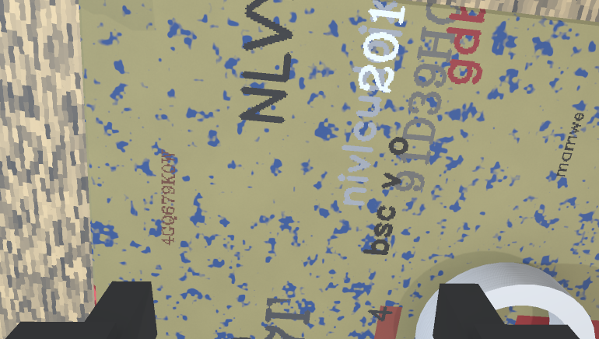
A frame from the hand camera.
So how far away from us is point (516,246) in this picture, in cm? Roughly 27.4 cm
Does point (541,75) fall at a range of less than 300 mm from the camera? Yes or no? Yes
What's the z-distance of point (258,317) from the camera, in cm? Roughly 28.6 cm
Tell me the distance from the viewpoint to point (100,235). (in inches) Roughly 10.3 in
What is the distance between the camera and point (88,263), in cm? Roughly 102.5 cm
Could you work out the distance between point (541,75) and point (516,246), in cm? Roughly 10.6 cm
